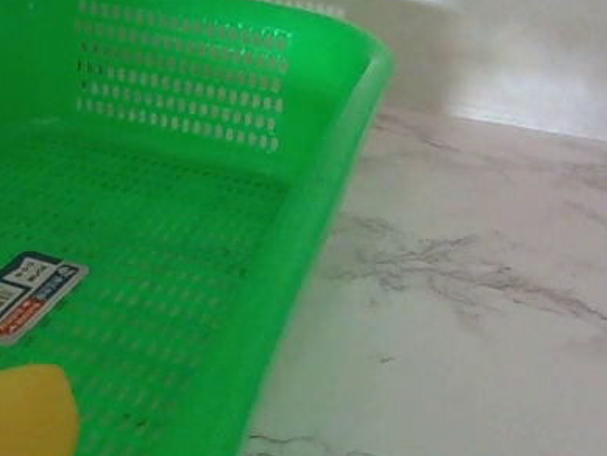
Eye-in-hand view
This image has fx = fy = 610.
(1) How far away does pixel (x=177, y=374) sit from the point where this was shot (centimetres)?
Solution: About 25.4 centimeters.
(2) Is the distance from the camera to pixel (x=373, y=30) smaller than the distance from the camera to pixel (x=362, y=117)? Return a boolean.
Solution: False
(3) Is pixel (x=584, y=428) less than 50 centimeters away from where the picture was taken? Return a boolean.
Solution: True
(4) I'd like the distance from the camera to pixel (x=97, y=235). (Unit: centimetres)
Solution: About 32.3 centimeters.
(5) What's the depth to pixel (x=283, y=331) (centimetres)?
Solution: About 17.2 centimeters.
(6) What is the depth value of pixel (x=38, y=256) (centimetres)?
Solution: About 30.7 centimeters.
(7) Calculate the distance from pixel (x=584, y=428) to pixel (x=97, y=235). (Unit: centimetres)
Solution: About 24.8 centimeters.
